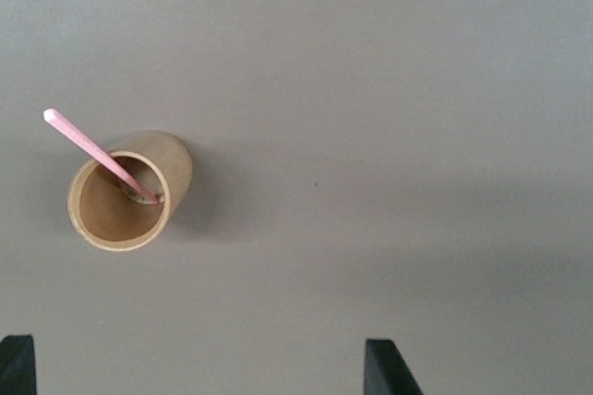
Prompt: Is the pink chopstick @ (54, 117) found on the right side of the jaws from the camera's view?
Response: no

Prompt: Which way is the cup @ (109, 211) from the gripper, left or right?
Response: left

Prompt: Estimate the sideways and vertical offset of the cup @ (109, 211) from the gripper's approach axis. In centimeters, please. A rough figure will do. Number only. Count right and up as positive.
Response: [-10, -4]

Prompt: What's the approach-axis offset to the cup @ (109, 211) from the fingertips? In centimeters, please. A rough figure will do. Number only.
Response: 33

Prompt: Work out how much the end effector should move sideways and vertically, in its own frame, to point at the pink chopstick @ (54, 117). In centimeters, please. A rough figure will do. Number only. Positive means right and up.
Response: [-10, 6]

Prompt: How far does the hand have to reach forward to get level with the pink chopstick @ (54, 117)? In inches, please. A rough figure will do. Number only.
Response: 7

